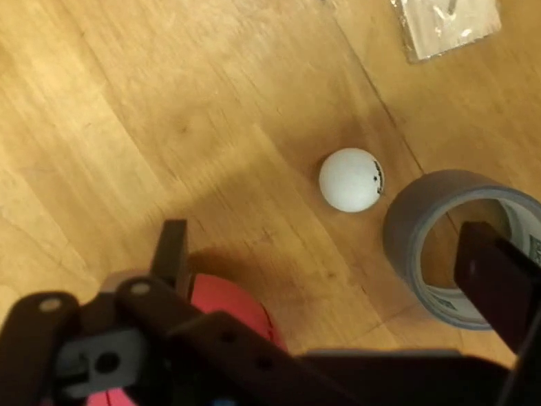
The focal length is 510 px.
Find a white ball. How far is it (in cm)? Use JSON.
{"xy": [350, 180], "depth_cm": 30.6}
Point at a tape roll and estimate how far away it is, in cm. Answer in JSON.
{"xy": [401, 228], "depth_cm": 31.0}
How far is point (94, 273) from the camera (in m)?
0.35
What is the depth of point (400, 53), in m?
0.32
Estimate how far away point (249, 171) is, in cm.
33.7
